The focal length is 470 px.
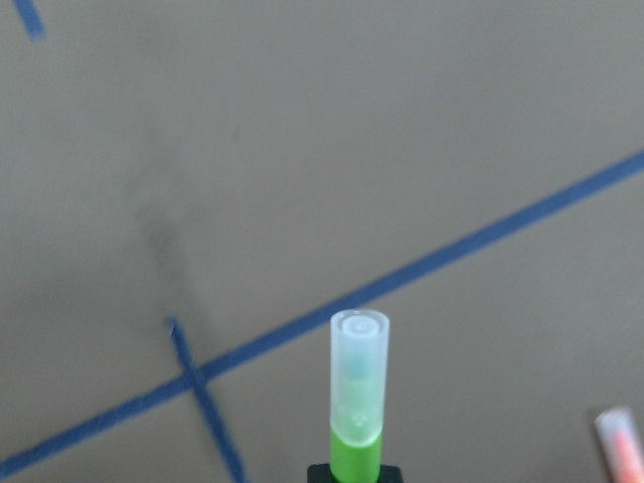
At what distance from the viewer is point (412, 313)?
0.241 meters

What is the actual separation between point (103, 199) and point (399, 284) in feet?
0.517

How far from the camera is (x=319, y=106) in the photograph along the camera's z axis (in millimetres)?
232

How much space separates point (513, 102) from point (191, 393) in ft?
0.728

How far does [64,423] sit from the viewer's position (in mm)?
252

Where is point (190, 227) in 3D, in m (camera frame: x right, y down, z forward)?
(-0.067, -0.008, 0.239)

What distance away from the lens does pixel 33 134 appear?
235mm

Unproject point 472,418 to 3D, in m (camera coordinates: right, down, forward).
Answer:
(0.079, 0.091, 0.246)

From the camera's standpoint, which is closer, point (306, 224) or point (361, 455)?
point (361, 455)

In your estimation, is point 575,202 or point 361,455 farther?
point 575,202

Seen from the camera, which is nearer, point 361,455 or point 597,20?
point 361,455

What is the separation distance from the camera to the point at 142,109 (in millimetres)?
233

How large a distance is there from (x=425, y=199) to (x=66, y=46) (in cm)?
19.3

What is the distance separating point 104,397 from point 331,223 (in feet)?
0.503

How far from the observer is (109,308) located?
0.244 meters

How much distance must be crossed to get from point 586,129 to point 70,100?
25.6 cm

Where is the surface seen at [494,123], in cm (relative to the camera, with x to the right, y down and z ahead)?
(8.5, -6.0, 23.1)

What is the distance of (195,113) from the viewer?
23.3 centimetres

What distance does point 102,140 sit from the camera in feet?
0.771

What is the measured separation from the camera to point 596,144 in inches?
9.08

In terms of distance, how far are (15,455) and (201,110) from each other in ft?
0.700
